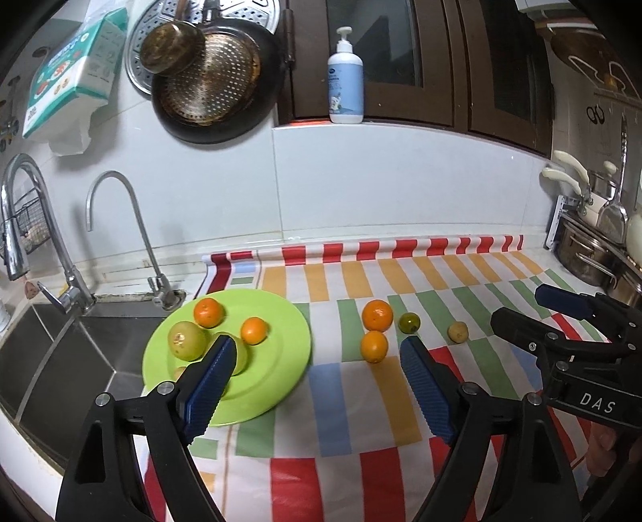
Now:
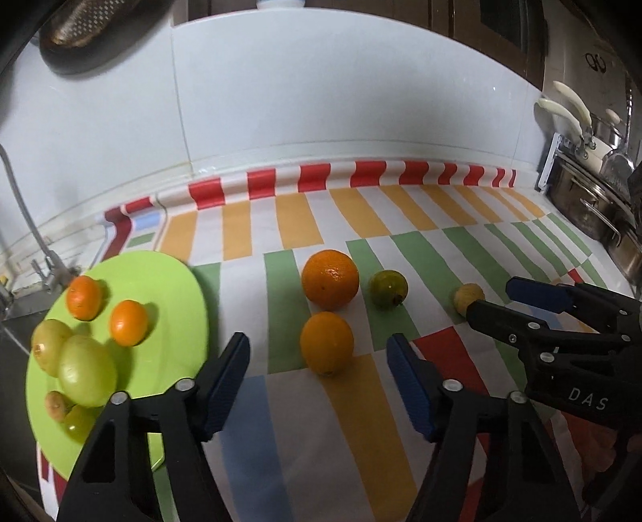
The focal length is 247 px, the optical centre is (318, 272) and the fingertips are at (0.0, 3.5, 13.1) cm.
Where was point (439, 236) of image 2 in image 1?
[448, 293]
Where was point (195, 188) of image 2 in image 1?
[287, 250]
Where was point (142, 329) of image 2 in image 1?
[263, 336]
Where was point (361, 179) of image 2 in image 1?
[399, 252]
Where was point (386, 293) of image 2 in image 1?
[407, 325]
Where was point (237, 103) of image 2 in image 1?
[319, 194]
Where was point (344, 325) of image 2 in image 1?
[384, 336]
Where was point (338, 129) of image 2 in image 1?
[386, 215]
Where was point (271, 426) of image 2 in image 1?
[342, 387]
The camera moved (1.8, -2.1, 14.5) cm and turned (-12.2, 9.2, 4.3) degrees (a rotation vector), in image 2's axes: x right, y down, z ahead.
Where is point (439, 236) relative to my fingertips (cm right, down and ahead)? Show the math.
Same point in image 1: (448, 293)
Lens distortion: too large to triangulate
Depth ≈ 24.6 cm
Right of the camera ≈ 13.3 cm
Down from the camera ≈ -4.0 cm
From the fingertips = (right, down, depth) − fingertips = (13.3, -4.0, 24.6) − (0.0, 3.5, 13.1) = (13.3, -7.5, 11.5) cm
Would the fingertips close on that exact spot? no
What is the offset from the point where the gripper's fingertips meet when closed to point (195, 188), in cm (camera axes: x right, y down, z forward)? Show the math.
Same point in image 1: (287, 250)
Lens distortion: too large to triangulate
Depth ≈ 25.9 cm
Right of the camera ≈ -14.8 cm
Down from the camera ≈ -10.2 cm
From the fingertips = (right, down, depth) − fingertips = (-14.8, -10.2, 25.9) − (0.0, 3.5, 13.1) = (-14.8, -13.7, 12.8) cm
Would the fingertips close on that exact spot? no
